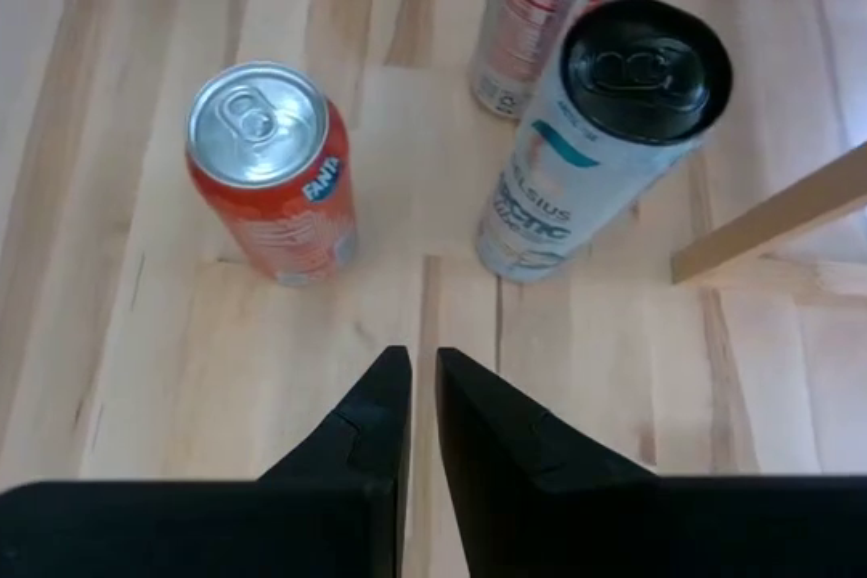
Ignore everything else; how wide is the can seen at (x=267, y=134)? Report lengths in cm. A rough figure will do.
Answer:
6 cm.
